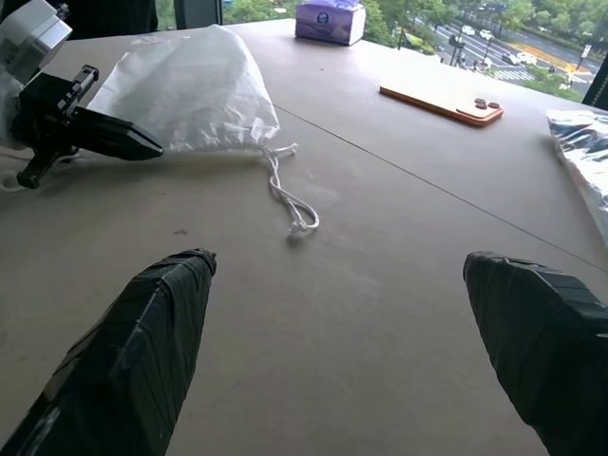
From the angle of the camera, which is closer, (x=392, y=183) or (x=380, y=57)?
(x=392, y=183)

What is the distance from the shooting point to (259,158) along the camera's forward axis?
0.362m

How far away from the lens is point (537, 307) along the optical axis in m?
0.072

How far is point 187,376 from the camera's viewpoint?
0.268ft

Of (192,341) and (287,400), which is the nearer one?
(192,341)

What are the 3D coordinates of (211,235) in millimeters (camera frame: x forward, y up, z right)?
(276, -5, -64)

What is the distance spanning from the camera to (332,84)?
564 millimetres

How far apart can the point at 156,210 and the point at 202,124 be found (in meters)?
0.107

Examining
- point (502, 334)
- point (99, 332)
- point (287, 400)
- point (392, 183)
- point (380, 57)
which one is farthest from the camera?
point (380, 57)

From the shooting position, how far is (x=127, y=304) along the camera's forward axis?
0.067m

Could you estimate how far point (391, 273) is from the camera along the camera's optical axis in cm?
25.3

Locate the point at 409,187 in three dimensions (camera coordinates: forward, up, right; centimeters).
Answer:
(34.1, 3.7, 10.1)

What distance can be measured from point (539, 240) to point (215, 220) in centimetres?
25.4

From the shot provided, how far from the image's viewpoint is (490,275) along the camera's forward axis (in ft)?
0.292

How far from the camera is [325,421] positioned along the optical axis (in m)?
0.171

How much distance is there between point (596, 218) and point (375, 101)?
11.78 inches

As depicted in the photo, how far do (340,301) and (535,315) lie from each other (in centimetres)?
16.3

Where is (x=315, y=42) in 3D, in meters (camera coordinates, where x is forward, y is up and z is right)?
(0.783, 0.391, 0.036)

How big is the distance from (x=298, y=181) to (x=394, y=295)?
145 millimetres

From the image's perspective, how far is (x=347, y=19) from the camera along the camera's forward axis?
73.1 centimetres

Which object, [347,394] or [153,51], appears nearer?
[347,394]

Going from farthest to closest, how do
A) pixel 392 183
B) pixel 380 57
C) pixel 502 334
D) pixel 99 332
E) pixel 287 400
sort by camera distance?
pixel 380 57, pixel 392 183, pixel 287 400, pixel 502 334, pixel 99 332

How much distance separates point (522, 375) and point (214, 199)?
26.6 centimetres
